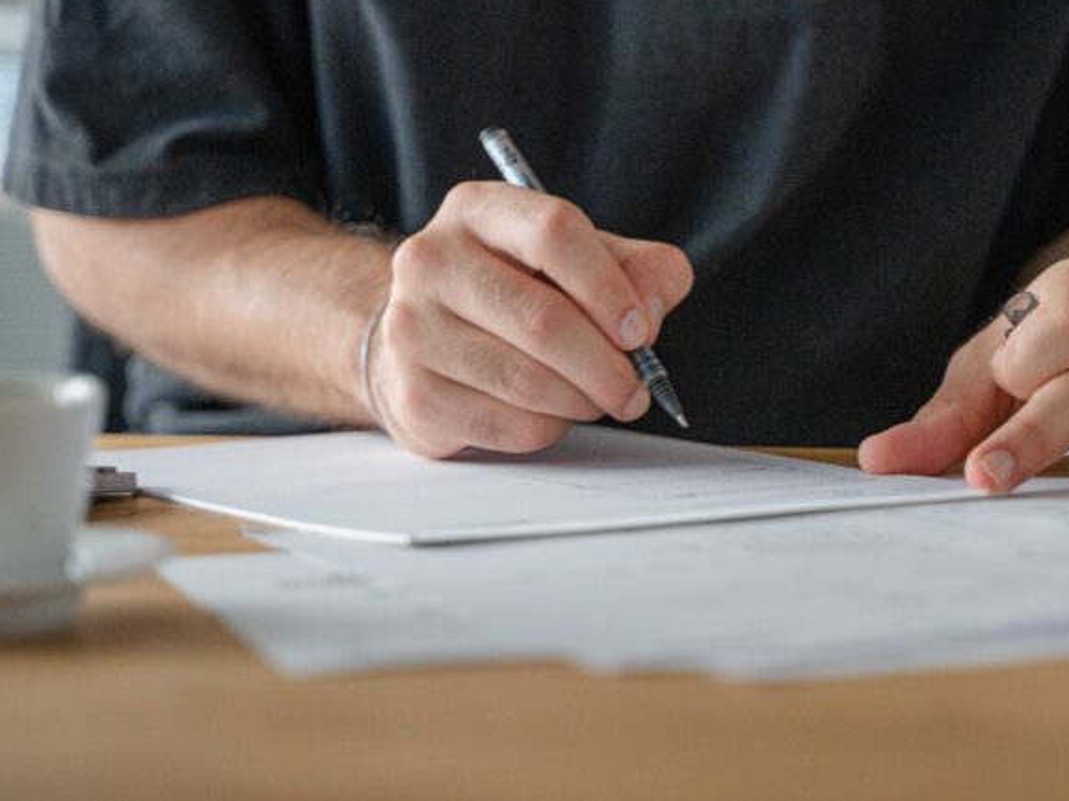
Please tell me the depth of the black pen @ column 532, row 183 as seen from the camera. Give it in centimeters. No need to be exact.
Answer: 97
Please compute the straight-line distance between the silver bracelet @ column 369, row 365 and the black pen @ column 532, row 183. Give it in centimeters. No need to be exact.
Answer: 9
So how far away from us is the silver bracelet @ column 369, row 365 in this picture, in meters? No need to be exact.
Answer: 0.97
